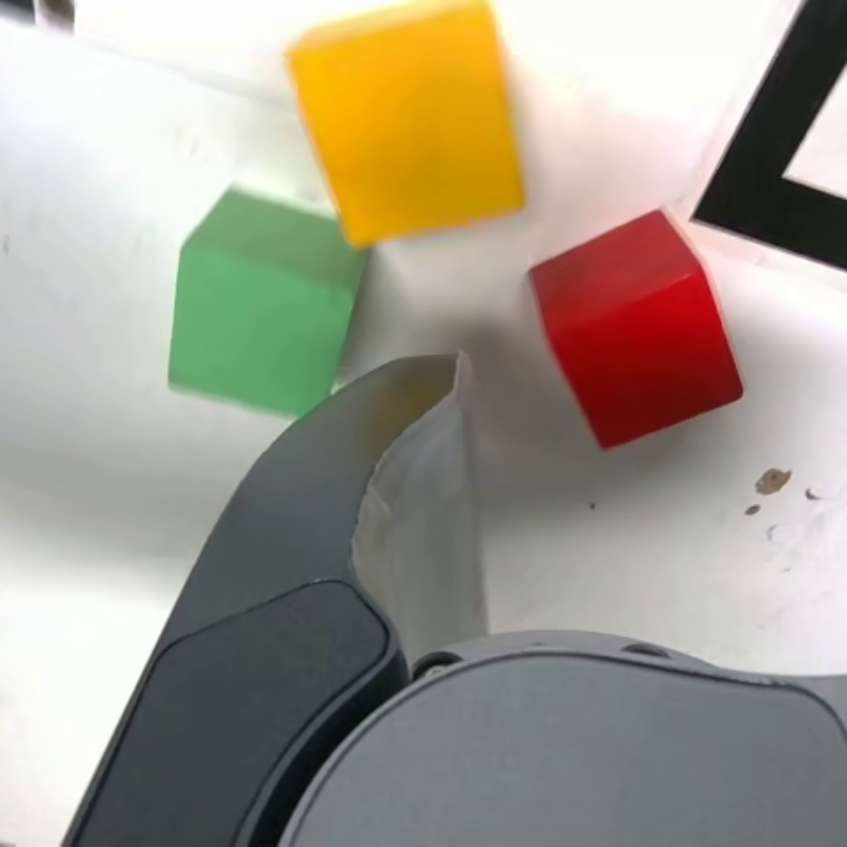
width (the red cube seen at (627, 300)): 0.038m
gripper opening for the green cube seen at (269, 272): 0.039m
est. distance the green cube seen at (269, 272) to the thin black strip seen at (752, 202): 0.128m
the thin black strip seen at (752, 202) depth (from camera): 0.185m
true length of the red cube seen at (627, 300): 0.054m
